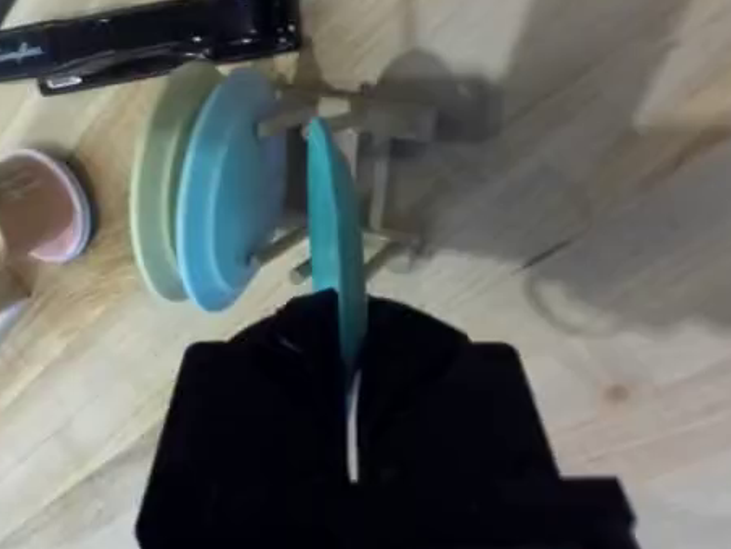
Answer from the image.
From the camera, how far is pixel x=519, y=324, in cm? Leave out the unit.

32.3

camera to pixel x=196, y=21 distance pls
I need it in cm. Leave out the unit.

29.0

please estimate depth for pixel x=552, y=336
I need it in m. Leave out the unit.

0.319

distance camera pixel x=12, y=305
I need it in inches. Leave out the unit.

17.3

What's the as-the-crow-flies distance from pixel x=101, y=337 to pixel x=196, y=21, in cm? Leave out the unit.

25.8

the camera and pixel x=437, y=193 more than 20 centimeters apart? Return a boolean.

True

